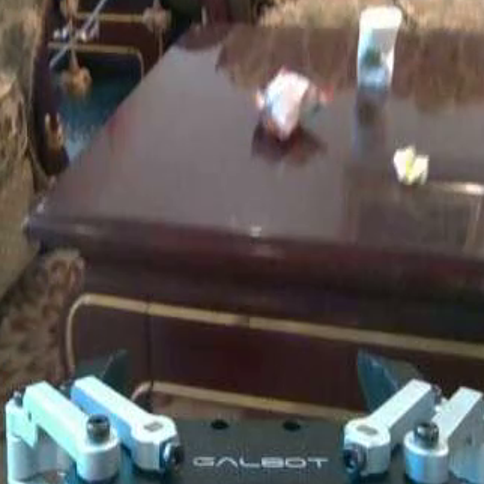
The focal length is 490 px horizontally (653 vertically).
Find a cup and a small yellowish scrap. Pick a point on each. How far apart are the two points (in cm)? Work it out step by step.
Cup: at (382, 23), depth ~ 77.6 cm
Small yellowish scrap: at (412, 166), depth ~ 56.5 cm
Difference across the image ~ 18.5 cm
Depth difference = 77.6 - 56.5 = 21.1 cm
Total distance = sqrt(difference across the image**2 + depth difference**2) = sqrt(18.5**2 + 21.1**2) = 28.1 cm
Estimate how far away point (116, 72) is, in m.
1.833
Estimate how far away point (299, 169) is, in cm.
57.6
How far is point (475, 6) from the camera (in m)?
1.601
